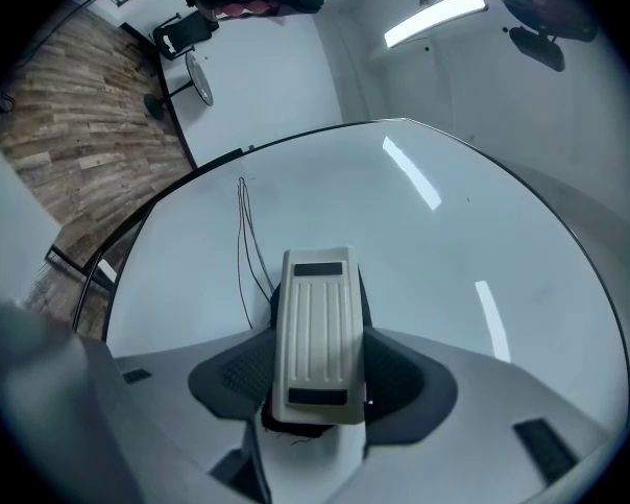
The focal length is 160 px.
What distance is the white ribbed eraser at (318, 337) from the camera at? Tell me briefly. The depth is 84mm.
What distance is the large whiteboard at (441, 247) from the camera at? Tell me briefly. The depth is 128mm.
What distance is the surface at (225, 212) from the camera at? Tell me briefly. The depth is 222mm.
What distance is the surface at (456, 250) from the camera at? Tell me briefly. The depth is 123mm.
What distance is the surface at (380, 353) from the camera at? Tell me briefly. The depth is 67mm.
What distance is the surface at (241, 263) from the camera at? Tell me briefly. The depth is 157mm.
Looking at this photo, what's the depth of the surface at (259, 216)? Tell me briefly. Roughly 198mm from the viewpoint.
